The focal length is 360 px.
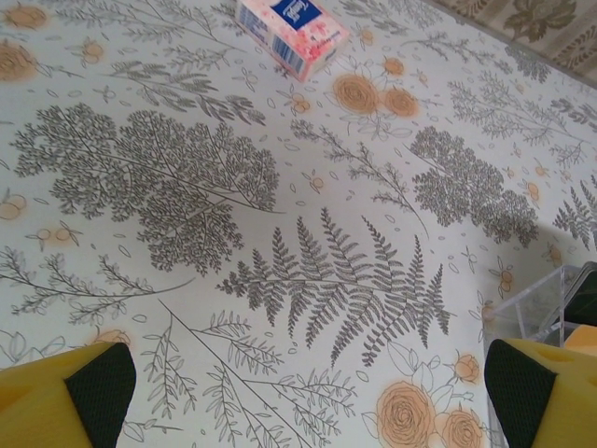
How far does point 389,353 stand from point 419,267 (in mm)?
65

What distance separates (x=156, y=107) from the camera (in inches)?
9.53

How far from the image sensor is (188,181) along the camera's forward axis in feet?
0.758

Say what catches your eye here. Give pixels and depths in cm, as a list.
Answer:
- pink-and-white packet [291, 33]: 26.4 cm

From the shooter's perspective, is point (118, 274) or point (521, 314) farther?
point (521, 314)

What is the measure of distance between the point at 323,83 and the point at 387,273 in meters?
0.158

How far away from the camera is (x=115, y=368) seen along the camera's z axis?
0.086m

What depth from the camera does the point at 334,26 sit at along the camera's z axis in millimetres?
279

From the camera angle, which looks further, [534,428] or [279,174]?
[279,174]

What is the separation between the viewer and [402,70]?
325 mm

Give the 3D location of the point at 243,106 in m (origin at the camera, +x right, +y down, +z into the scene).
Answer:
(-0.042, -0.085, 0.263)

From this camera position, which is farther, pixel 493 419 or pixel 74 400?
pixel 493 419

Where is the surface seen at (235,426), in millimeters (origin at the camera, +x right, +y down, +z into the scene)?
(-35, 107, 192)

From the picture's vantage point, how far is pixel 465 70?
35.2 cm

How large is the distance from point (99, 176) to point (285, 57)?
158 mm

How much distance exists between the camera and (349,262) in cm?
24.4

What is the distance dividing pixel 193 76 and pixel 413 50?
0.679 feet

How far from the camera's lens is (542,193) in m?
0.323
